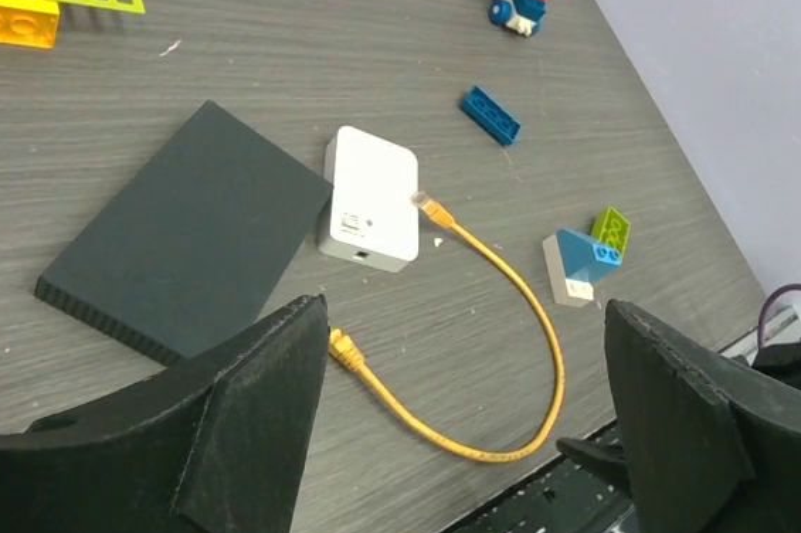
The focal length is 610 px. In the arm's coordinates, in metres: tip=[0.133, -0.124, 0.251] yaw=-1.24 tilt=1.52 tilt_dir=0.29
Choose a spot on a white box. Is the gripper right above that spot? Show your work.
White box: at (367, 234)
Where the gripper would land: (184, 504)
Offset right in the image ≈ 0.068 m
Offset up in the image ≈ 0.183 m
Image right, in the arm's axes = (cos(yaw), sin(yaw)) = (cos(-1.24), sin(-1.24)) = (0.325, -0.946)
Image up, in the arm's axes = (-sin(yaw), cos(yaw)) = (0.946, 0.325)
Move = offset right × image right + offset up × image up = 0.068 × (0.325, -0.946) + 0.183 × (0.946, 0.325) = (0.195, -0.005) m
New position = tip + move = (0.133, -0.124) + (0.195, -0.005) = (0.328, -0.129) m
Distance to move = √(0.195² + (-0.005)²) = 0.195 m
Lined up (within 0.02 m)? 0.195 ≥ 0.02, so no
